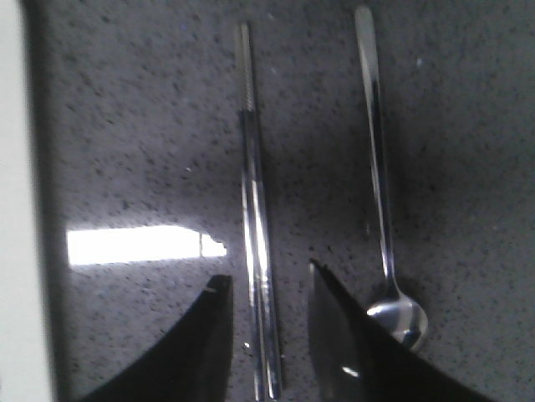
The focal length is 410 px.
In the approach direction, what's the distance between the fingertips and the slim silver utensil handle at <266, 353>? 7.1 centimeters.
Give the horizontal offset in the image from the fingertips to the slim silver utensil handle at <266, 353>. Left: 0.3 centimeters.
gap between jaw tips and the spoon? 11.8 centimeters.
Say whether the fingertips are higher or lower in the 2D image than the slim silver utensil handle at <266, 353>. Higher.
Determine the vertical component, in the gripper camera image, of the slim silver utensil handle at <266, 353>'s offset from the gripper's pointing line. Down: 8.1 centimeters.
